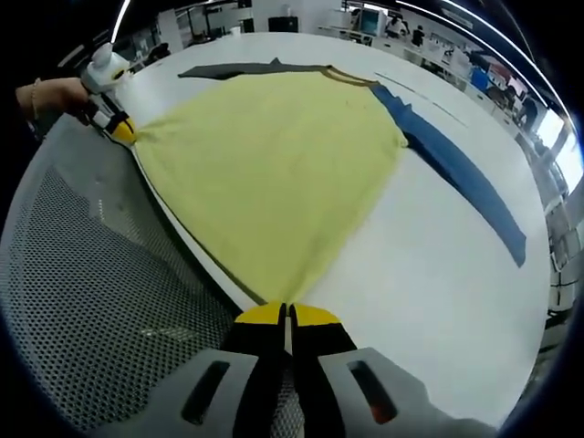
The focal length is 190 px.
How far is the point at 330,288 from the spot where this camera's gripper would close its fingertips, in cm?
2.1

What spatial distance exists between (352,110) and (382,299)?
0.26 meters

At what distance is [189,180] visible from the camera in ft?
0.61

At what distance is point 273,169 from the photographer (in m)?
0.19

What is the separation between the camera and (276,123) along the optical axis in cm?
22.8

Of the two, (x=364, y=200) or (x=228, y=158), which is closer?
(x=364, y=200)

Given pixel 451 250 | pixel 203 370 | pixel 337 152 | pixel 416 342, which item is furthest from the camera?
pixel 337 152

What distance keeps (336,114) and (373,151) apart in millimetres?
84

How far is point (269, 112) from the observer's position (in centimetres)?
24.2

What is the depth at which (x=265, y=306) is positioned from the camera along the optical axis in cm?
10.4

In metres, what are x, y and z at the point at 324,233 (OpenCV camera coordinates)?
(0.029, 0.011, 0.153)

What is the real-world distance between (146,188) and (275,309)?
0.720 feet

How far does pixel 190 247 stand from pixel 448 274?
238 millimetres

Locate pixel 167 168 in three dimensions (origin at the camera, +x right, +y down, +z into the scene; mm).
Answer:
(-149, -63, 199)

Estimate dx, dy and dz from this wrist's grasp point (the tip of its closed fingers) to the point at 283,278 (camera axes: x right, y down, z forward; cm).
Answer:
(-1.5, -1.2, 0.8)

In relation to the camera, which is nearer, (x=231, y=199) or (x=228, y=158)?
(x=231, y=199)

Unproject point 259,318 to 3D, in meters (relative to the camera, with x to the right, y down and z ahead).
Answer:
(-0.014, 0.050, 0.088)

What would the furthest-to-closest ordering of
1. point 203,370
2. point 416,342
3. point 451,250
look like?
point 451,250
point 416,342
point 203,370

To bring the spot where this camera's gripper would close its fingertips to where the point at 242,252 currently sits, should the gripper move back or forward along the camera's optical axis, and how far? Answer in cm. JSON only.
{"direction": "forward", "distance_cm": 1.9}

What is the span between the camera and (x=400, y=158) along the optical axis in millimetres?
198

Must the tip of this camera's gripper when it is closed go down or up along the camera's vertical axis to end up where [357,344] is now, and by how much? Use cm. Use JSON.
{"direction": "down", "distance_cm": 3.4}

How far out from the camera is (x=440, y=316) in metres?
0.11

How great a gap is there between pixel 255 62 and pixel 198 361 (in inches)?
23.79

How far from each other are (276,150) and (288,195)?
63mm

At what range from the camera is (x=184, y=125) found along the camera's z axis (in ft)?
0.80

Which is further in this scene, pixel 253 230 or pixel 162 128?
pixel 162 128

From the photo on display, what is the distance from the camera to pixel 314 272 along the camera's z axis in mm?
138
